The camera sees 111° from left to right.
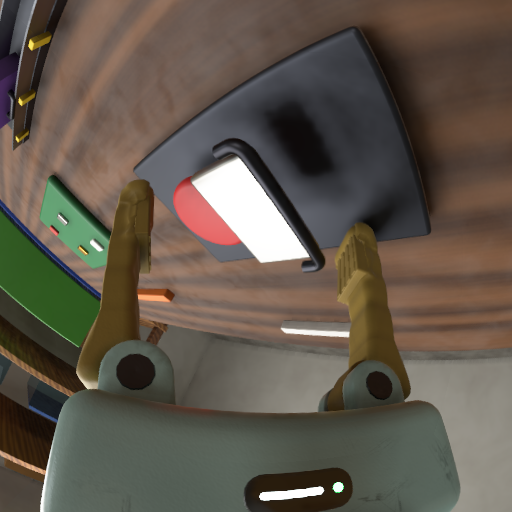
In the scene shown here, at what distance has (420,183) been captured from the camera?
0.337ft

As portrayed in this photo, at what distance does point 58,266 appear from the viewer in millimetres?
765

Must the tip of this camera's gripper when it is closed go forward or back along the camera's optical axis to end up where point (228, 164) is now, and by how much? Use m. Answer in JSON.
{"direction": "back", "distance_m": 0.040}

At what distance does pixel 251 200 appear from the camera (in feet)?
0.345

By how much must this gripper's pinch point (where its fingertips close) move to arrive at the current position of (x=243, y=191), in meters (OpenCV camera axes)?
(-0.003, -0.008, -0.032)

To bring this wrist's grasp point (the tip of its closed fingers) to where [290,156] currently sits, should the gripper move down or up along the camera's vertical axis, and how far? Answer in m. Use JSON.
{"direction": "up", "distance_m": 0.031}

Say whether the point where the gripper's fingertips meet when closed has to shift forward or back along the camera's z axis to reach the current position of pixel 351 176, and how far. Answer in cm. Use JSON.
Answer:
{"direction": "back", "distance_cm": 1.9}

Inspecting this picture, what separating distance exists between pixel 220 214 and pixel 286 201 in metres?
0.036

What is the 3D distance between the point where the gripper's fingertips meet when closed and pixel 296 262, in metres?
0.090

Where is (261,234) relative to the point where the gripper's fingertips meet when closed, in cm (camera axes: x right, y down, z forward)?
(0.4, 0.8, -1.4)

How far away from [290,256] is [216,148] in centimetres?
6.2

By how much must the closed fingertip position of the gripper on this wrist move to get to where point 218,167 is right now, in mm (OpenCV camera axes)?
(-13, -17, -37)

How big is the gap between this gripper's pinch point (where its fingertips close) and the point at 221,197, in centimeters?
2.9

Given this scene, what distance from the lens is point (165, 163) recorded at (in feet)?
0.507

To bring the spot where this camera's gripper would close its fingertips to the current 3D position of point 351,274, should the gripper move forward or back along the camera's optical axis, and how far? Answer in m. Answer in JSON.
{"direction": "back", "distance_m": 0.025}

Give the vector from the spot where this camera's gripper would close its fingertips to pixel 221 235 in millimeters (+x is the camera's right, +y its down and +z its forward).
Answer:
(-19, 5, 24)

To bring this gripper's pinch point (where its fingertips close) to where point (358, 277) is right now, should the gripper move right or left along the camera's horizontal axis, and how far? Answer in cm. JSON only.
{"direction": "right", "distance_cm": 4.7}

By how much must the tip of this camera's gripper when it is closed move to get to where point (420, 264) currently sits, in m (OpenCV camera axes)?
(0.117, 0.023, 0.025)

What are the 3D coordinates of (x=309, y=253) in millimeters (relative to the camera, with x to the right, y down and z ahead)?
(23, -1, 113)

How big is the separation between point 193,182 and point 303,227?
0.167ft
